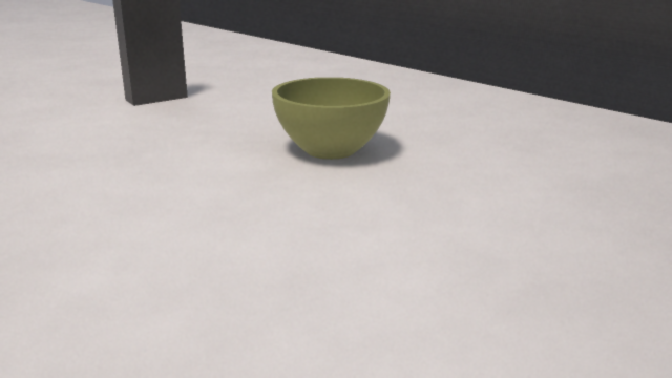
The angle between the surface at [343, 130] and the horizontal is 69°.
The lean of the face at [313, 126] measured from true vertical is 17°.
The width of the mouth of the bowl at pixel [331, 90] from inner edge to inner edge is 8.0 cm.
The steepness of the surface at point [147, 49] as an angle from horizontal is 90°.
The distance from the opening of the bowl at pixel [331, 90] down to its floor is 4.3 cm.
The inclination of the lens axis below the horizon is 24°.
